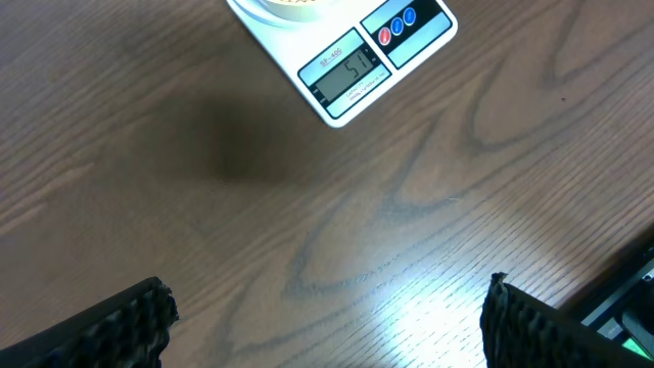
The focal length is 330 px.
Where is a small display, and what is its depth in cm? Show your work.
Location: (355, 66)
Edges: (322, 93), (367, 57)
Apparent size = sqrt((367 - 322)^2 + (93 - 57)^2) = 58 px
Actual size ≈ 5.2 cm
Depth = focal length * actual size / apparent size = 330 * 5.2 / 58 = 29.6 cm
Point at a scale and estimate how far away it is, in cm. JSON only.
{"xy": [345, 45], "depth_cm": 29.7}
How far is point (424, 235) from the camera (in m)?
0.30
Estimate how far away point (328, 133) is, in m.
0.31
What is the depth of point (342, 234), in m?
0.30
